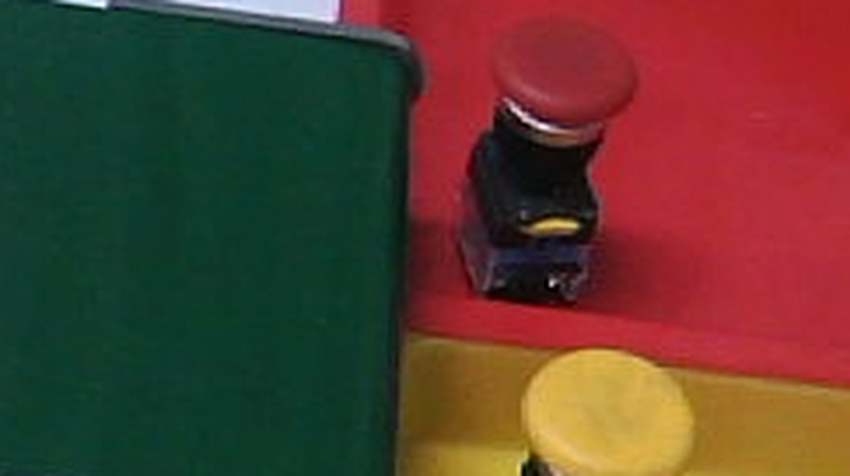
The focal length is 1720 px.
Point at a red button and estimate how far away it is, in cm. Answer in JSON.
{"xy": [561, 64], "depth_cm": 43.5}
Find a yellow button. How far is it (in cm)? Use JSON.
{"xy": [610, 421], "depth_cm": 36.2}
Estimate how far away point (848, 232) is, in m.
0.526
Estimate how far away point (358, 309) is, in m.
0.381
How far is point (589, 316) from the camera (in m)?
0.442
